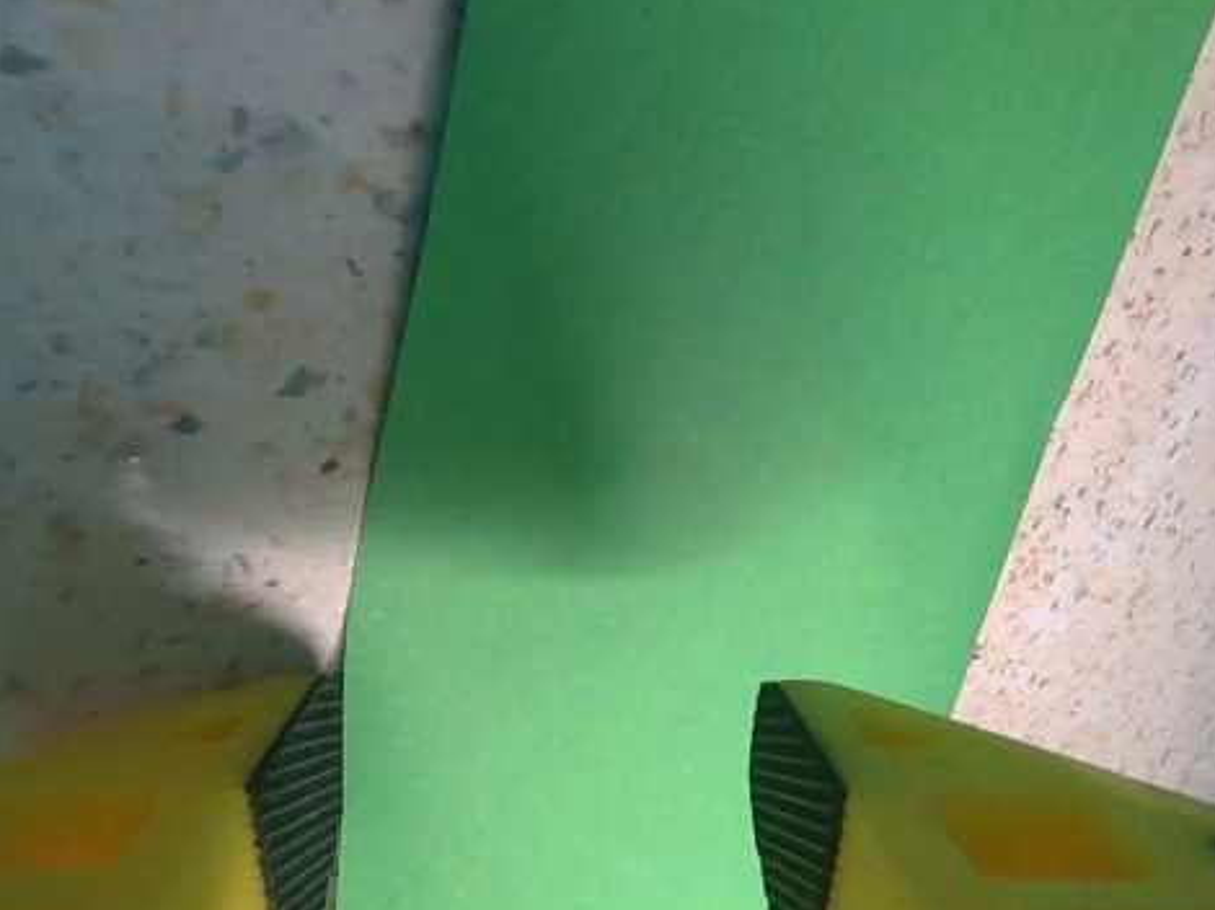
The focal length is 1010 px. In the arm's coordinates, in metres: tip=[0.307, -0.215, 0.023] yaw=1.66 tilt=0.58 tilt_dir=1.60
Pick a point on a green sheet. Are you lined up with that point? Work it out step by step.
Green sheet: pixel (833, 34)
Where the gripper would land: (480, 646)
Error right in the image ≈ 0.037 m
Error up in the image ≈ 0.056 m
Image right, in the arm's axes = (cos(yaw), sin(yaw)) = (cos(1.66), sin(1.66)) = (-0.089, 0.996)
Image up, in the arm's axes = (-sin(yaw), cos(yaw)) = (-0.996, -0.089)
Move = error right * image right + error up * image up = 0.037 * (-0.089, 0.996) + 0.056 * (-0.996, -0.089) = (-0.059, 0.032) m
New position = tip + move = (0.307, -0.215) + (-0.059, 0.032) = (0.248, -0.183) m
Distance to move = sqrt((-0.059)^2 + 0.032^2) = 0.067 m
Lined up (within 0.02 m)? 0.067 >= 0.02, so no
